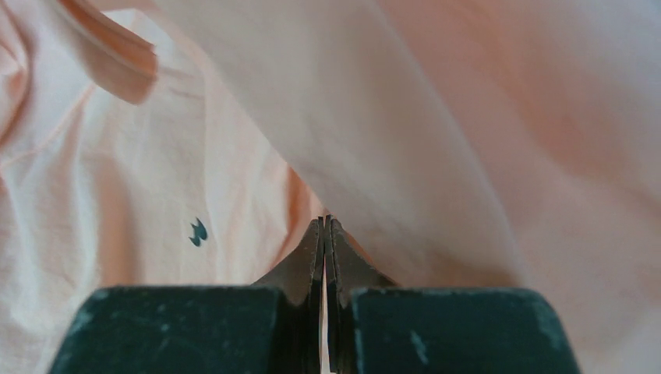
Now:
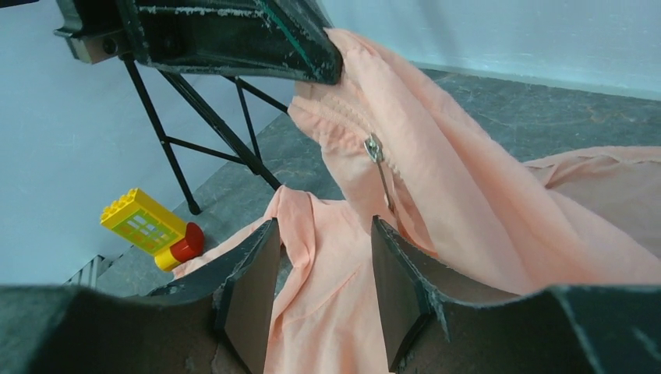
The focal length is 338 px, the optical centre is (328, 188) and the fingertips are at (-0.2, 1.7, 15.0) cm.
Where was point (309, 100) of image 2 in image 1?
out of view
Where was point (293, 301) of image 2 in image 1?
[9, 134]
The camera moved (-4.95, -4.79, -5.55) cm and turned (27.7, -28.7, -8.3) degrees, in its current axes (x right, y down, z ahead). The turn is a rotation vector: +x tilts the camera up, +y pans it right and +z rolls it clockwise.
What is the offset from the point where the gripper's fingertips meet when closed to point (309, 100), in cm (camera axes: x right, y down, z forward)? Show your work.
In image 1: out of view, so can't triangulate
Estimated depth ≈ 14.8 cm
Right of the camera = (x − centre x) × depth / focal length = (309 − 328) × 14.8 / 338 = -0.8 cm
Down from the camera = (y − centre y) × depth / focal length = (100 − 188) × 14.8 / 338 = -3.9 cm
Offset = (right, down, depth) − fingertips = (-0.8, -3.9, 14.8) − (-0.2, 1.7, 15.0) = (-0.6, -5.6, -0.2) cm
Would closing now pinch that exact spot? no
